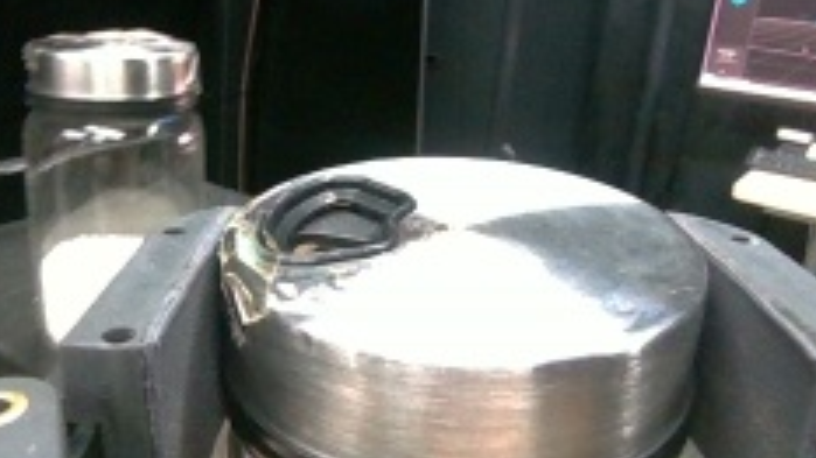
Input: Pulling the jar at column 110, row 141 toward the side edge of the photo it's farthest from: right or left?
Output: right
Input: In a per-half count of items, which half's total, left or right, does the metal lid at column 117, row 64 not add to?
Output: right
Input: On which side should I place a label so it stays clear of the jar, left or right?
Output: right
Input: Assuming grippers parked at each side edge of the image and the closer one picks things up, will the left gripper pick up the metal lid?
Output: yes
